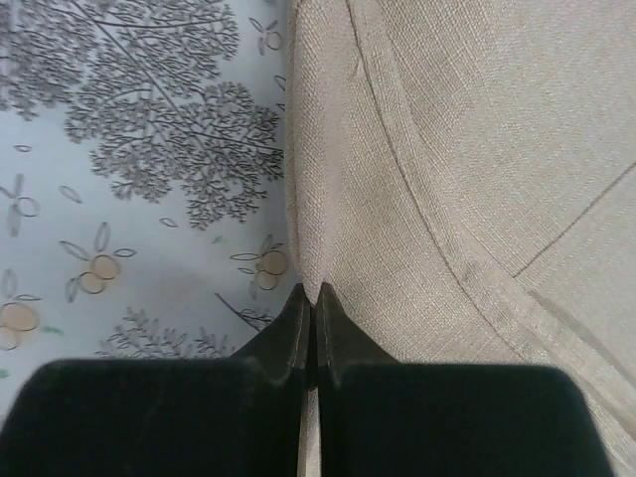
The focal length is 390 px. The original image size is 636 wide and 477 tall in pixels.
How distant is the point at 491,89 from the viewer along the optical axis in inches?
5.56

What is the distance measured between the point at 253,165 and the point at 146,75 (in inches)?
1.75

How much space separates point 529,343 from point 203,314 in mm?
141

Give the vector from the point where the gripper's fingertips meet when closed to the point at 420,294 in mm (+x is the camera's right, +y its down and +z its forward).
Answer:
(43, 2, 8)

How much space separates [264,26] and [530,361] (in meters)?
0.175

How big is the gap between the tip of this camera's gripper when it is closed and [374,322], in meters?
0.028

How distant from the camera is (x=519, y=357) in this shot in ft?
0.570

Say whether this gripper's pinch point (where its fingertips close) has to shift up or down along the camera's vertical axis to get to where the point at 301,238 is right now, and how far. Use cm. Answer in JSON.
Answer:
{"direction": "up", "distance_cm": 2.1}

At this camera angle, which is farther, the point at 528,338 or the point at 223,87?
the point at 528,338

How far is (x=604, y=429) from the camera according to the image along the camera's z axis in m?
0.192

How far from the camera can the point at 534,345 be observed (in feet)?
0.568

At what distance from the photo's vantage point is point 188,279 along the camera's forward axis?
0.146 m

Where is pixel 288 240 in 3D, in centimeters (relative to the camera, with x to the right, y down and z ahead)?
(-1.1, -0.1, 14.8)

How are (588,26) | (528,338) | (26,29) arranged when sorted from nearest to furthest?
1. (26,29)
2. (588,26)
3. (528,338)

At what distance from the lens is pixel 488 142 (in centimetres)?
14.7

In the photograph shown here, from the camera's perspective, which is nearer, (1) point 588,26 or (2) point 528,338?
(1) point 588,26

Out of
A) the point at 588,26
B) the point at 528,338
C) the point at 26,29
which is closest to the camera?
the point at 26,29

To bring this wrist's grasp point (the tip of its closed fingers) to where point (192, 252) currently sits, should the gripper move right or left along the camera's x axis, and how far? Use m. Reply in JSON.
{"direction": "left", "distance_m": 0.045}

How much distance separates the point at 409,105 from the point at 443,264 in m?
0.063

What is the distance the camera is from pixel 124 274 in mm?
142

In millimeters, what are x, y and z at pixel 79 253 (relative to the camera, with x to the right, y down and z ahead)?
(-85, 4, 137)

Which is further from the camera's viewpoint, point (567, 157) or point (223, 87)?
point (567, 157)

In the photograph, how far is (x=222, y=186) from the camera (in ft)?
0.455

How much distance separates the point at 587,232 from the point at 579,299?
0.031m

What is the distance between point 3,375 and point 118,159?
94 millimetres

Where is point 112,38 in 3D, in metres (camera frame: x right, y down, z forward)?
(-0.065, -0.064, 0.121)

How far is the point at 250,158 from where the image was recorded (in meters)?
0.138
